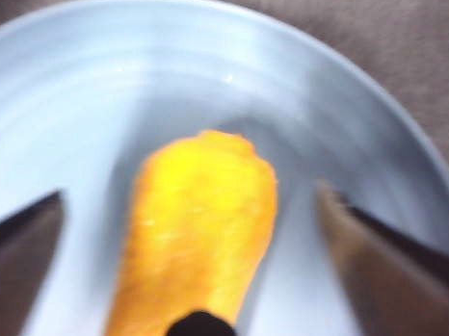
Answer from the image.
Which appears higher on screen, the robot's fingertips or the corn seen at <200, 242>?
the robot's fingertips
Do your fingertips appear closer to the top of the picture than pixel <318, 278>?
yes
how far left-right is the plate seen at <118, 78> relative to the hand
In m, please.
left by 0.026 m
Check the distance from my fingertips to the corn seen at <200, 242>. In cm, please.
about 2.4 cm
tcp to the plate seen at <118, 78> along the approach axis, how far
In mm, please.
about 29 mm
